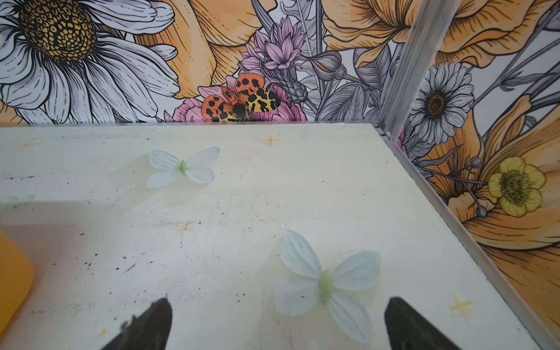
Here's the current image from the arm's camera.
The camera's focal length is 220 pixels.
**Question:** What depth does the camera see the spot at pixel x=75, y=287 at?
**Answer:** Approx. 19.1cm

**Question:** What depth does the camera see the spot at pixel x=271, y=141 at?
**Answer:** Approx. 36.2cm

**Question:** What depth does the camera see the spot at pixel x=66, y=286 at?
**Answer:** Approx. 19.2cm

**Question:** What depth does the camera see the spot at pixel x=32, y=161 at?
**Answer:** Approx. 31.0cm

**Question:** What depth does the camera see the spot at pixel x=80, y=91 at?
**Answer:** Approx. 39.5cm

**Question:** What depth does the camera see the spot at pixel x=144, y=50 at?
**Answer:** Approx. 36.6cm

